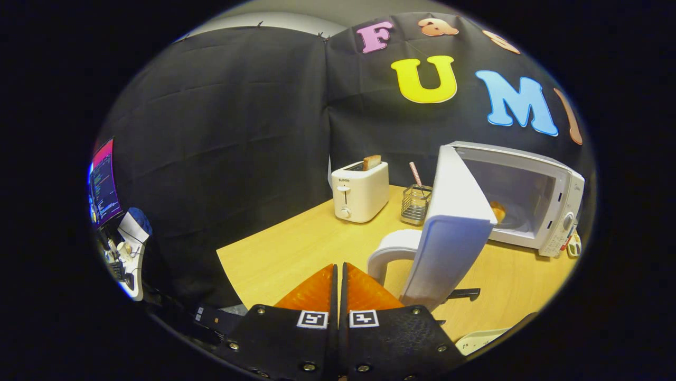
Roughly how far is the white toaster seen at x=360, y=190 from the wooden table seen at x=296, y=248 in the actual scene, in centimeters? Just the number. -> 24.1
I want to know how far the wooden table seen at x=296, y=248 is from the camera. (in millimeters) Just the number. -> 410
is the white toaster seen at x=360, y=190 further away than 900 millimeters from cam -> nope
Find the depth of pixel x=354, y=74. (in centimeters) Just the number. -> 72.6
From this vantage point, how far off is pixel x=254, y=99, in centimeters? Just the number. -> 60.1
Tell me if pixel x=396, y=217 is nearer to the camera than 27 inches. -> yep
